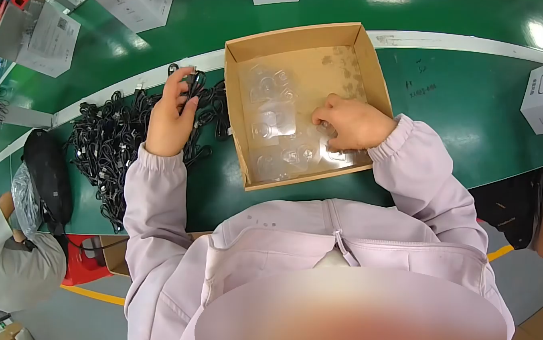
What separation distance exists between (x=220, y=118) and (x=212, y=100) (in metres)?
0.036

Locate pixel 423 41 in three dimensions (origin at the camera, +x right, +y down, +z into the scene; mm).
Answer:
(303, -264, 381)

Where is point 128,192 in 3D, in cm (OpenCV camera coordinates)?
(-21.2, 3.4, 31.8)

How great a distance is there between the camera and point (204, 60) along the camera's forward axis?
1.415 feet

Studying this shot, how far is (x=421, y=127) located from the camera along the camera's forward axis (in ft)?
0.947

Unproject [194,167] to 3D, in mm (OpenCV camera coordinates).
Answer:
(-141, -4, 437)

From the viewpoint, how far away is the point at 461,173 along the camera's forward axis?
0.372 metres

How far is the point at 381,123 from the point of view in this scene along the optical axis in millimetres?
291

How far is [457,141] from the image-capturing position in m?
0.374

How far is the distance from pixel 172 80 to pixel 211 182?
0.677ft

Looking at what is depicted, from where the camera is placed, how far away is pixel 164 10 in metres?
0.437

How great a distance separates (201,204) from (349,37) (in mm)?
417

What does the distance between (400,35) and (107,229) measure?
0.754m

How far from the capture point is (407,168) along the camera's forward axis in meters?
0.276

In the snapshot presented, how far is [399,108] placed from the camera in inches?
15.40

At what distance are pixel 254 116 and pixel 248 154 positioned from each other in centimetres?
6.6

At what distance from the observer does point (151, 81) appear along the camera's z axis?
1.465ft
